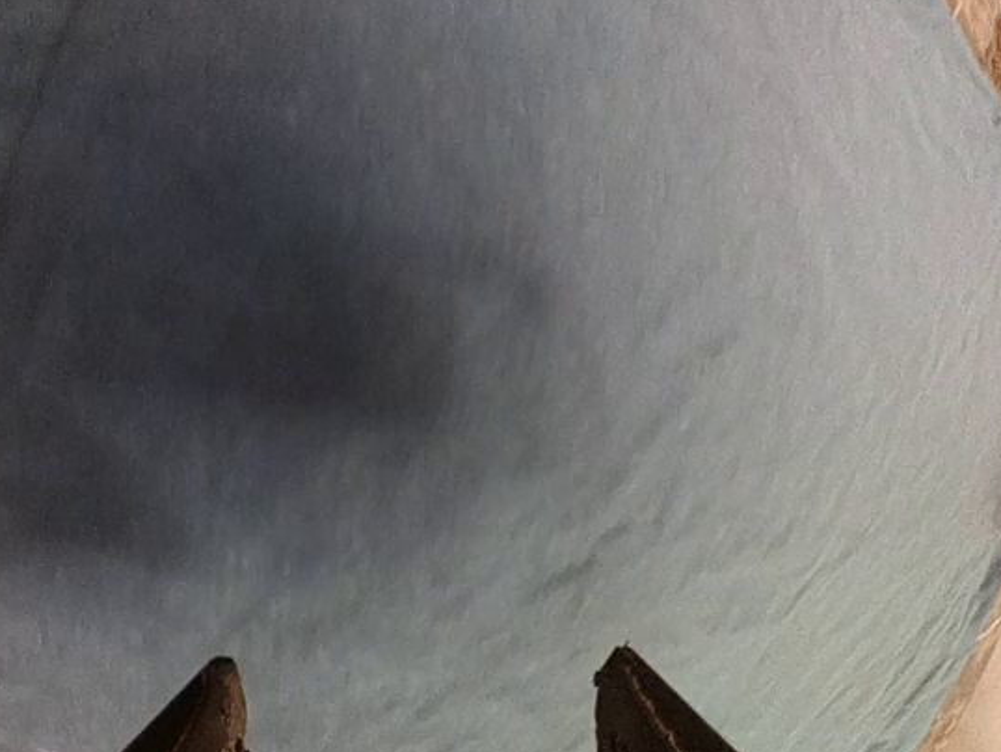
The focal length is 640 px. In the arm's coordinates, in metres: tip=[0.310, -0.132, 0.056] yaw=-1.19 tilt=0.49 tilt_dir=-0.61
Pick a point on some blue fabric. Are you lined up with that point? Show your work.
Blue fabric: at (413, 308)
Going straight down, the gripper lands at: (343, 576)
Offset right in the image ≈ 0.017 m
Offset up in the image ≈ 0.056 m
Image right, in the arm's axes = (cos(yaw), sin(yaw)) = (cos(-1.19), sin(-1.19)) = (0.372, -0.928)
Image up, in the arm's axes = (-sin(yaw), cos(yaw)) = (0.928, 0.372)
Move = offset right × image right + offset up × image up = 0.017 × (0.372, -0.928) + 0.056 × (0.928, 0.372) = (0.058, 0.005) m
New position = tip + move = (0.310, -0.132) + (0.058, 0.005) = (0.368, -0.127) m
Distance to move = √(0.058² + 0.005²) = 0.058 m
Lined up (within 0.02 m)? 0.058 ≥ 0.02, so no
